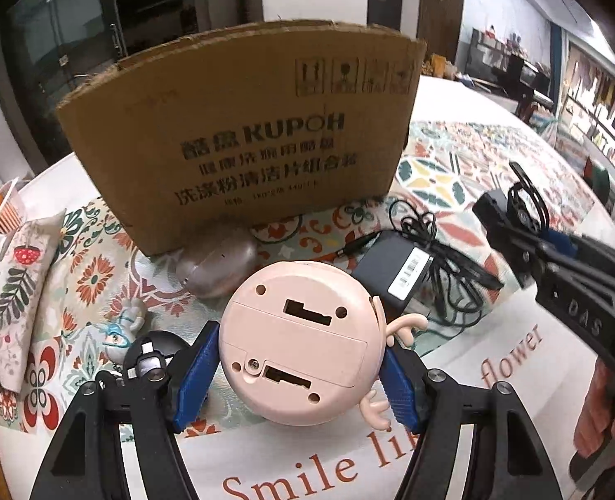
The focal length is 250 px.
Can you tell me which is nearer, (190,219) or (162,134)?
(162,134)

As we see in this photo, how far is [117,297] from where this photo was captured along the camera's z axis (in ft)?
0.540

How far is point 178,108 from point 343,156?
114mm

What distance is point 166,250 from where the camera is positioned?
7.31 inches

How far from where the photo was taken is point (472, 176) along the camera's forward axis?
0.264m

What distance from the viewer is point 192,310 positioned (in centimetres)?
16.3

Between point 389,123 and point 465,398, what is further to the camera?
point 389,123

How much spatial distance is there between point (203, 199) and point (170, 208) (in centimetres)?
2.5

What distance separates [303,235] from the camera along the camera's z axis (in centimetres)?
20.2

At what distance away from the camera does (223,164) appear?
145mm

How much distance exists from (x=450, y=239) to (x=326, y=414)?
18.7 centimetres

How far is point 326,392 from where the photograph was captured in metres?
0.077

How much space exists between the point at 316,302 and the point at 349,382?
0.031 m

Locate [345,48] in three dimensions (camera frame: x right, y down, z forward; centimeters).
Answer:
(2.2, -11.0, 10.5)

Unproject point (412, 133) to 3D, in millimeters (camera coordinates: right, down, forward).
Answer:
(153, -170, 318)

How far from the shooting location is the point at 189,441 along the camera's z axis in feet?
0.357

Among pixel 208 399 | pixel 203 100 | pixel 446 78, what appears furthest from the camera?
pixel 446 78

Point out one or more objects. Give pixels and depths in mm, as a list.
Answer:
- pink toy (298,346): 85 mm
- cardboard box (249,153): 146 mm
